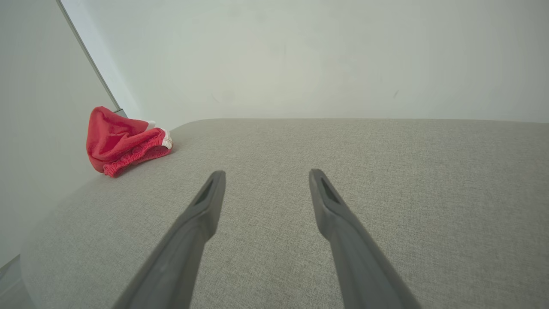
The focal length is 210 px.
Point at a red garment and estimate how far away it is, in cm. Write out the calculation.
Location: (122, 144)
Endpoints: (87, 135), (155, 158)
Size in the image = √((155 − 87)² + (158 − 135)²) = 72 px
Physical size ≈ 14.5 cm
Distance = focal length × physical size ÷ size in the image = 210 × 14.5 ÷ 72 = 42.3 cm
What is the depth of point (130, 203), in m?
0.319
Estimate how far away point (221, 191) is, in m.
0.098
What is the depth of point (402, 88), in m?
0.470
